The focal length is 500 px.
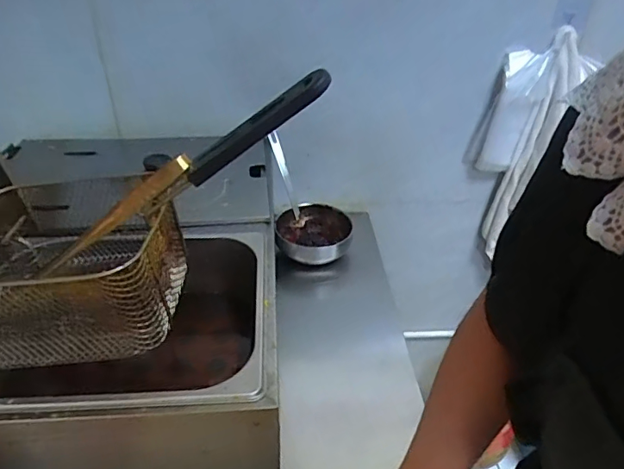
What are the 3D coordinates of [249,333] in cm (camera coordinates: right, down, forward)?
(-9.1, 14.4, 72.9)

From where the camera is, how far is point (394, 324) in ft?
3.867

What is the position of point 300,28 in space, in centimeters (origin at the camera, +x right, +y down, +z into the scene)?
(-2.1, -37.7, 91.0)

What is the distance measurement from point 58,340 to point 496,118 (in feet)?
2.574

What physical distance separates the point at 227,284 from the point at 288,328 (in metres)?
0.443

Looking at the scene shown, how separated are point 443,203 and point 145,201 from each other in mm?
723

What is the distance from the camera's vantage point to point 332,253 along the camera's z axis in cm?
83.6

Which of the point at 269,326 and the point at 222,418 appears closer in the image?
the point at 222,418

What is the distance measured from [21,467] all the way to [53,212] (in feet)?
1.084

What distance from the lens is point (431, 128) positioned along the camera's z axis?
0.944 metres

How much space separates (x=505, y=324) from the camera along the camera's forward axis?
0.352 m

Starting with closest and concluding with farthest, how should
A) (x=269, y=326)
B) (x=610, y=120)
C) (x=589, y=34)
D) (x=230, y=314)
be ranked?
1. (x=610, y=120)
2. (x=269, y=326)
3. (x=230, y=314)
4. (x=589, y=34)

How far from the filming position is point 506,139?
0.923 metres

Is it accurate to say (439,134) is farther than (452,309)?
No

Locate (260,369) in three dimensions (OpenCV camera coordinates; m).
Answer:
(-0.049, 0.129, 0.478)

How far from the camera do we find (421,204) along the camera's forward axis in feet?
3.380

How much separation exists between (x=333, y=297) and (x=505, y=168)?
0.434 m

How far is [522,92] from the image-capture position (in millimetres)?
860

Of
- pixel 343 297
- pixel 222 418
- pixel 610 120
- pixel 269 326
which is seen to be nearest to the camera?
pixel 610 120

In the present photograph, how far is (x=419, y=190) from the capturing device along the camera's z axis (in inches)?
40.06

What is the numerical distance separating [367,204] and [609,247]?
75.1 cm

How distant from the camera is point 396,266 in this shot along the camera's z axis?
3.541 feet

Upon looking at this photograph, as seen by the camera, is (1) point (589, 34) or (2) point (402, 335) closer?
(1) point (589, 34)
